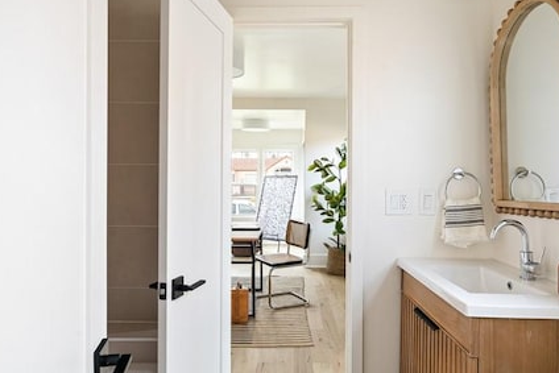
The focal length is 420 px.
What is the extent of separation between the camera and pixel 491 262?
2023mm

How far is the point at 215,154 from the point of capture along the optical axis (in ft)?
6.08

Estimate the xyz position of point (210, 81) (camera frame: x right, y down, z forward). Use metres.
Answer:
(-0.30, -0.45, 1.78)

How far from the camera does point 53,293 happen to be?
2.21ft

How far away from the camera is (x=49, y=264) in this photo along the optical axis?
0.66 m

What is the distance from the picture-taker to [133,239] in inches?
79.3

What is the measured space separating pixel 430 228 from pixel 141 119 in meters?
1.51

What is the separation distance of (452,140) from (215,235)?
1248mm

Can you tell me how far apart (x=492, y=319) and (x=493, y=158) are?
948 mm

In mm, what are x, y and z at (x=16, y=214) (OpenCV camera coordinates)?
(-361, 38, 573)

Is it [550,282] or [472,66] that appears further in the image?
[472,66]

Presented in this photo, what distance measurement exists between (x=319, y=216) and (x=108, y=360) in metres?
5.85

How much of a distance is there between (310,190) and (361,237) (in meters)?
4.59

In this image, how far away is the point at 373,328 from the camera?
210 cm

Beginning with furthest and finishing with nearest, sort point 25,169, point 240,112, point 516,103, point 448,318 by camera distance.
point 240,112 → point 516,103 → point 448,318 → point 25,169

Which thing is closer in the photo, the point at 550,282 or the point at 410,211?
the point at 550,282

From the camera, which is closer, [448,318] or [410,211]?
[448,318]

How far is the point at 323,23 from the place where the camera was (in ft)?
6.90

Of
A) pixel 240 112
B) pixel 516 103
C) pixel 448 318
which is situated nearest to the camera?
pixel 448 318

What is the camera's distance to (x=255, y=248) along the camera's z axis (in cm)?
405

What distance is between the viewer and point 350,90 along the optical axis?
210cm

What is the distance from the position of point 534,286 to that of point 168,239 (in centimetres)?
135

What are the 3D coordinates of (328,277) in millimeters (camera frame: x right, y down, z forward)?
(671, 1235, 5732)
